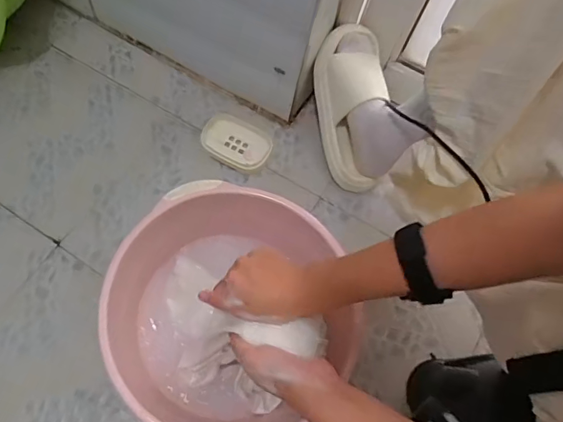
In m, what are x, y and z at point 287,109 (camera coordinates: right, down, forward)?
(0.008, -0.174, 0.744)

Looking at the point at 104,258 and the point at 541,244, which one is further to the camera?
the point at 104,258

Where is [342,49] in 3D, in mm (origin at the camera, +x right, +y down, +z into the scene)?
(93, -253, 688)

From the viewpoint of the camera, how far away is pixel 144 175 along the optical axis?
69.6 cm

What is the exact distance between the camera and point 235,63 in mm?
715

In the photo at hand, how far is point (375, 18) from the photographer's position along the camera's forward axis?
704 millimetres

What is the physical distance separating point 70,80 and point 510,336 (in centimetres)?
77.7

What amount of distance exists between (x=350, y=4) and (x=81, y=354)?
64.3 centimetres

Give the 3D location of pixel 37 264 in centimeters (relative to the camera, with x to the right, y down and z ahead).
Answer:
(-37.1, 8.1, 62.1)

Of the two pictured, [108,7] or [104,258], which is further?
[108,7]

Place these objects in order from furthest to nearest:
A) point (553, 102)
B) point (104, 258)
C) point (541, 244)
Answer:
point (104, 258), point (553, 102), point (541, 244)

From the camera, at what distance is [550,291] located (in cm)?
39.4

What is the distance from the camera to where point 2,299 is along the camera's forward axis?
0.59 m

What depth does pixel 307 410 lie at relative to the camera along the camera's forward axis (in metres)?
0.37

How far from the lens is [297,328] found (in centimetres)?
44.2

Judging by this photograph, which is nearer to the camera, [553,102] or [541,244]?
[541,244]

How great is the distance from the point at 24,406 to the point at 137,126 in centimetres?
46.4

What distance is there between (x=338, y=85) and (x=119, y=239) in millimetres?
413

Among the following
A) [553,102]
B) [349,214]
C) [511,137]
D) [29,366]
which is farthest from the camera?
[349,214]

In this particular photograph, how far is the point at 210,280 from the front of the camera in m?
0.62

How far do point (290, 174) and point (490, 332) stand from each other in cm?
38.3

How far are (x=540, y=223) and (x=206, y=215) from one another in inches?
14.96

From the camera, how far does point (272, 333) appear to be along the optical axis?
17.10 inches
